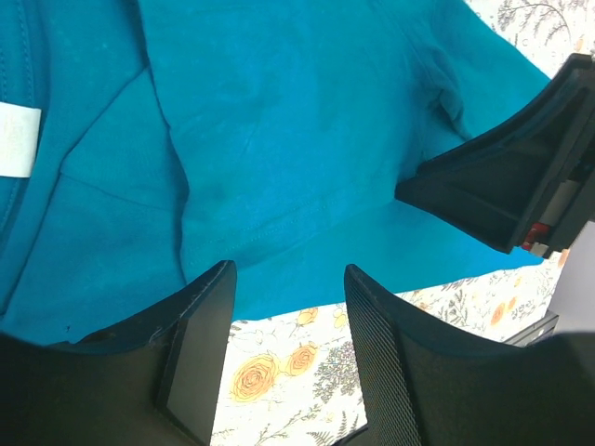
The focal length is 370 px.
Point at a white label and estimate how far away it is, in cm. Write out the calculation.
Position in the image: (19, 121)
Opposite edges: (20, 106), (20, 177)
Apparent size = 177 - 106 = 71 px
Physical size ≈ 2.5 cm
Distance from the camera = focal length * physical size / apparent size = 370 * 2.5 / 71 = 13.0 cm
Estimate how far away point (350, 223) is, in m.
0.251
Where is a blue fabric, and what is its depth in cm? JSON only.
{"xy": [246, 132], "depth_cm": 17.9}
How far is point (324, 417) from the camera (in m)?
0.317
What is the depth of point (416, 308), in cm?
9.5
